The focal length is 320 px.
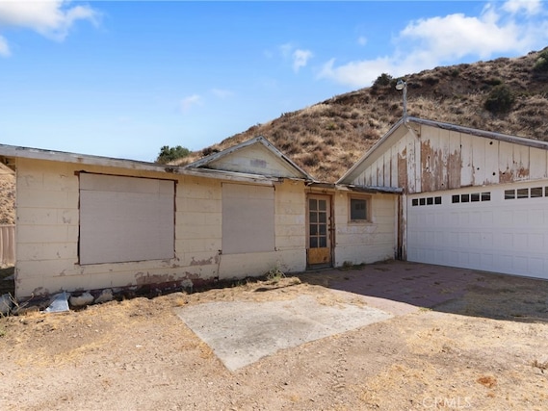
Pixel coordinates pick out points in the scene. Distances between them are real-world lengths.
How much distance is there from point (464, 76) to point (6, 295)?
41662 millimetres

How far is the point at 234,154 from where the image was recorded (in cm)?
1096

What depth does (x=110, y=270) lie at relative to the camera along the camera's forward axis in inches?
241

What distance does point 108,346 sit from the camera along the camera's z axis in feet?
13.1

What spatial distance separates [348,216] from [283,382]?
25.2ft

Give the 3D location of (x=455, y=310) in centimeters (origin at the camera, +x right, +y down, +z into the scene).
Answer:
(319, 185, 568)

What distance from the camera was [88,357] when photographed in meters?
3.70

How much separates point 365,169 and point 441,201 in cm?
331

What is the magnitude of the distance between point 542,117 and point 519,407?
30.1 m

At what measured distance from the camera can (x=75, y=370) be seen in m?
3.40

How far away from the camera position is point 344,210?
404 inches

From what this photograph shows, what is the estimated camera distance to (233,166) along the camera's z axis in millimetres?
10977

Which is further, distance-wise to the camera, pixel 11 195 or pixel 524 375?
pixel 11 195

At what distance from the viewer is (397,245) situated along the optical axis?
1168 centimetres

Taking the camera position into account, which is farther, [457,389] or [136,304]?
[136,304]

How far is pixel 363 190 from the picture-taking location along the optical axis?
10190mm

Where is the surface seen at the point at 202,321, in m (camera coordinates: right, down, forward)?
(-1.13, 1.83, 5.03)

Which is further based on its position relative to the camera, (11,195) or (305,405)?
(11,195)

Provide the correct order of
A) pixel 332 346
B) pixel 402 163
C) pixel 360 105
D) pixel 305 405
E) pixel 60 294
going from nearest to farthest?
pixel 305 405 < pixel 332 346 < pixel 60 294 < pixel 402 163 < pixel 360 105

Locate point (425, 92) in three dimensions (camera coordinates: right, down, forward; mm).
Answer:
(16217, -12107, 34465)

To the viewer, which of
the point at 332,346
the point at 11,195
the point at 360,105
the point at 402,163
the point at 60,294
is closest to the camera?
the point at 332,346

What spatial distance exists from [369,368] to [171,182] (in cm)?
531

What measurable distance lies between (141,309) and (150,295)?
3.01ft
